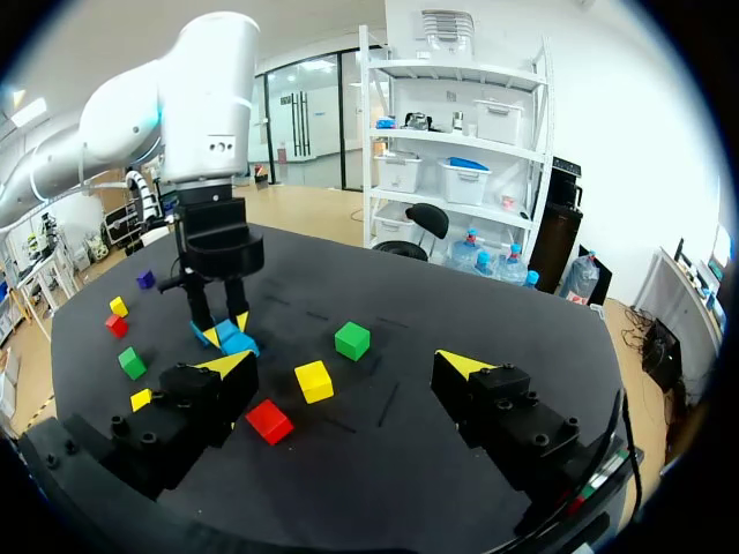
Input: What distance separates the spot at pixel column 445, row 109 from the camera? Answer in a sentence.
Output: Along the camera's viewing axis, the spot at pixel column 445, row 109 is 141.8 centimetres out.
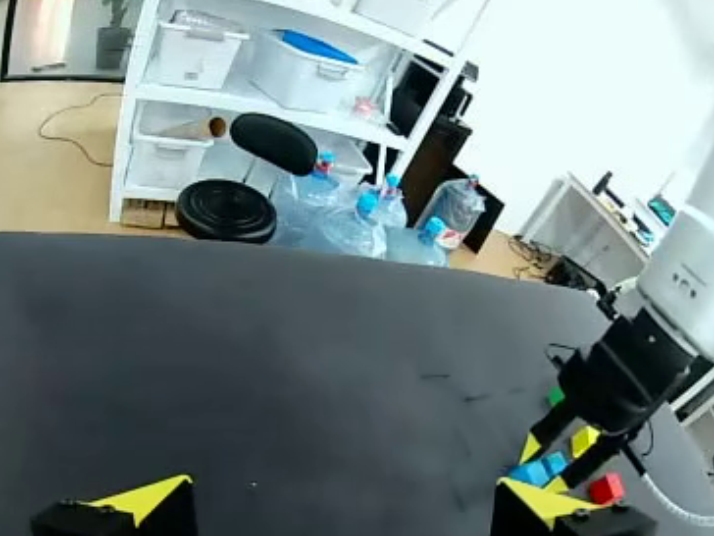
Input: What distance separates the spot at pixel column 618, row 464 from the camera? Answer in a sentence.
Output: Along the camera's viewing axis, the spot at pixel column 618, row 464 is 44.2 centimetres out.
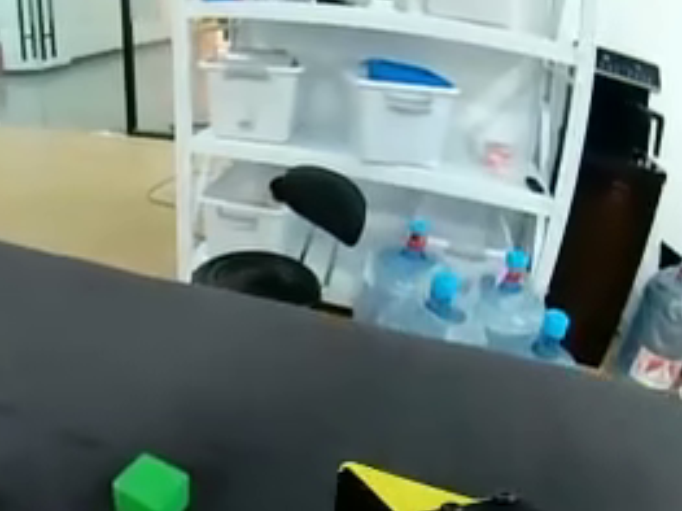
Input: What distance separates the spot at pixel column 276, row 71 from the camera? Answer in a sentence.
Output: Along the camera's viewing axis, the spot at pixel column 276, row 71 is 145.3 centimetres out.
